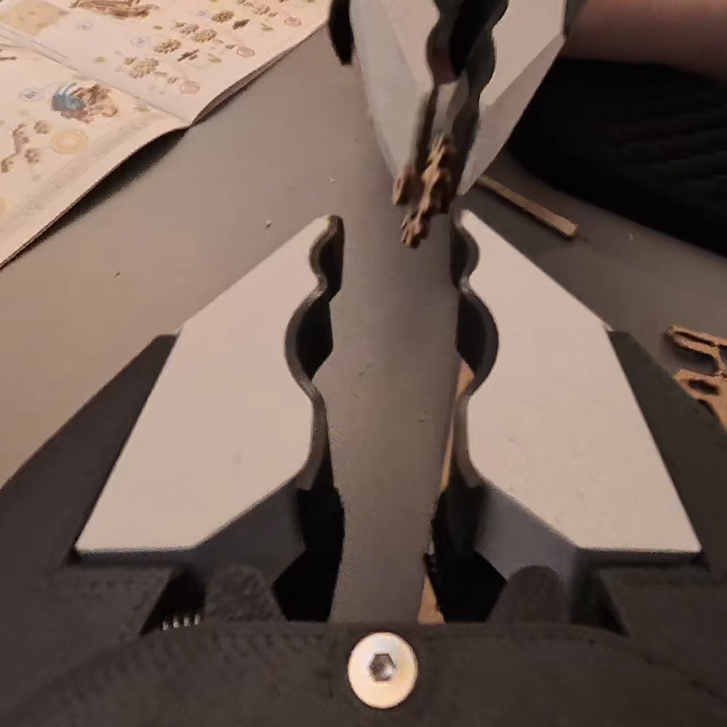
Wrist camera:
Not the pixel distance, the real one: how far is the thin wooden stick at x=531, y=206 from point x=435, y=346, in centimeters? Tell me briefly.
Taking depth into account, the thin wooden stick at x=531, y=206 and point x=435, y=346 are 9.4 centimeters apart.

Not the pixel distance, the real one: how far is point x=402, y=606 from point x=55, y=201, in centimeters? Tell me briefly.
Taking depth into account, point x=402, y=606 and point x=55, y=201 are 20.3 centimeters apart.

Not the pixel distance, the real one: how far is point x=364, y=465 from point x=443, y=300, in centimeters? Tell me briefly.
Taking depth into account, point x=364, y=465 and point x=443, y=300 are 7.6 centimeters apart.

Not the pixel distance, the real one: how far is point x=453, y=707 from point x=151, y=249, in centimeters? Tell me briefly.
Taking depth into account, point x=453, y=707 and point x=151, y=249 are 21.9 centimeters apart.

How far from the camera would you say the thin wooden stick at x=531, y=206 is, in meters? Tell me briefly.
The depth of the thin wooden stick at x=531, y=206 is 0.262 meters.

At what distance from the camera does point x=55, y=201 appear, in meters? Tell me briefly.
From the lens, point x=55, y=201 is about 0.238 meters away.

